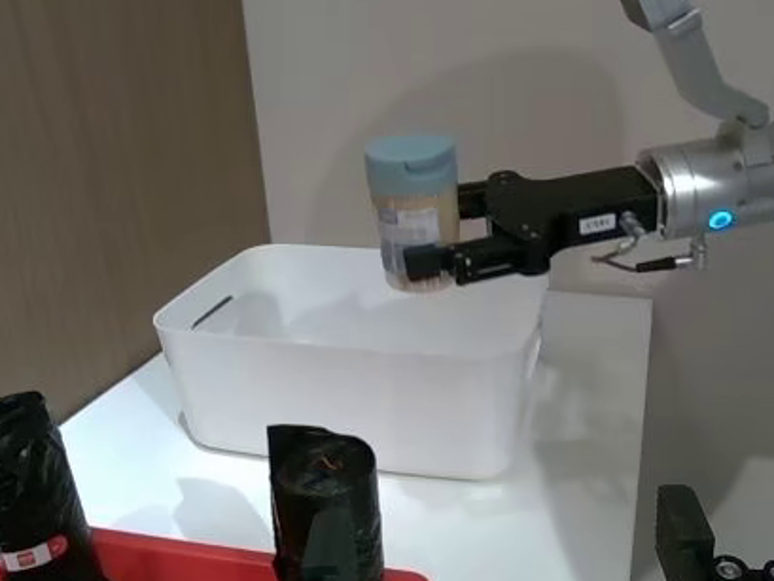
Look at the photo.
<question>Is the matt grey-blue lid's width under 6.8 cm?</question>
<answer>yes</answer>
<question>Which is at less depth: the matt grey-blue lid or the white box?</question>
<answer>the matt grey-blue lid</answer>
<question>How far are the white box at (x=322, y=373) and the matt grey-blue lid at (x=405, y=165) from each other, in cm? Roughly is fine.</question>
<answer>22 cm</answer>
